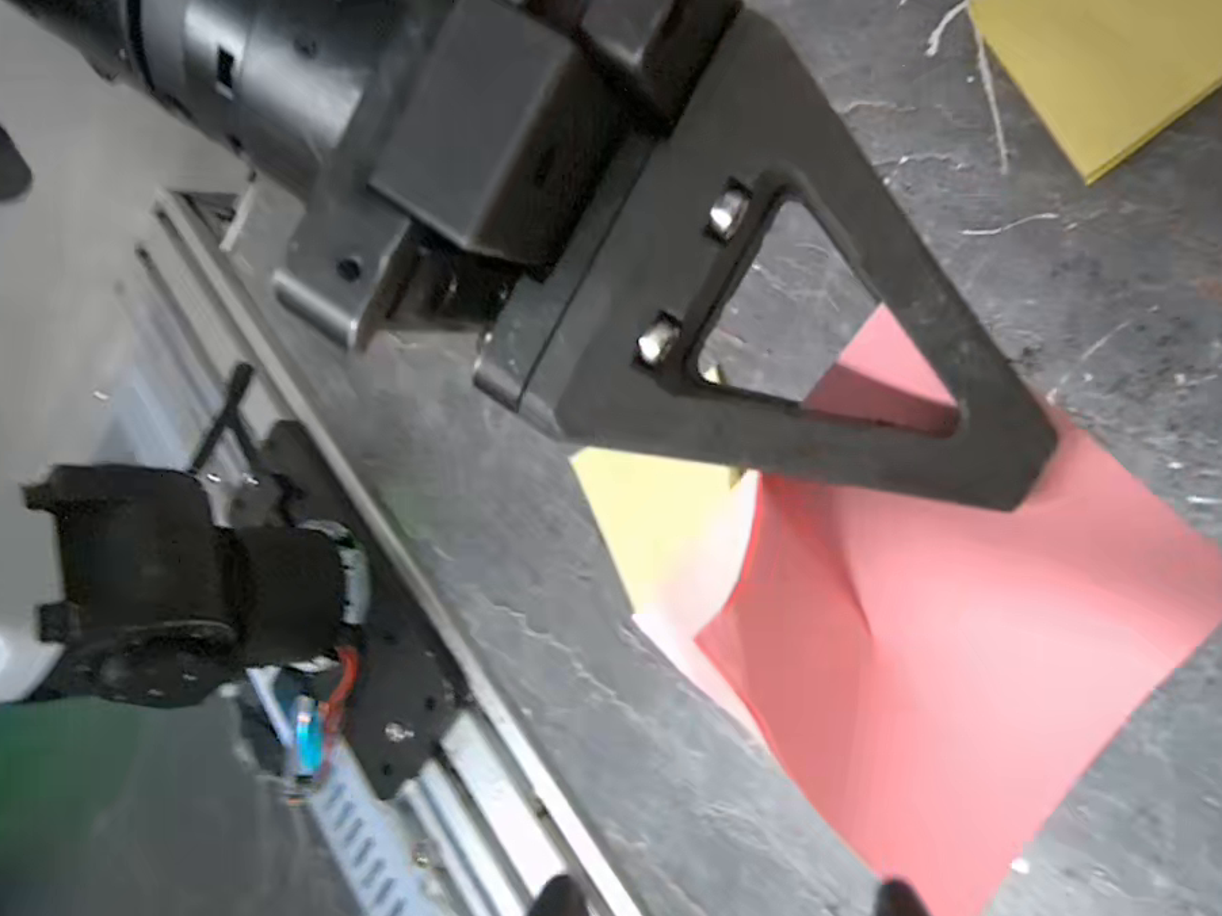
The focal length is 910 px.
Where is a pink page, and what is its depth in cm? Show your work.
Location: (934, 648)
Opposite edges: (794, 778), (1083, 433)
Apparent size = sqrt((1083 - 794)^2 + (778 - 433)^2) = 450 px
Real size ≈ 7.4 cm
Depth = focal length * real size / apparent size = 910 * 7.4 / 450 = 15.0 cm
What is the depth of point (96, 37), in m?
0.146
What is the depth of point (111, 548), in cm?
36.0
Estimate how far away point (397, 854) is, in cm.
42.9
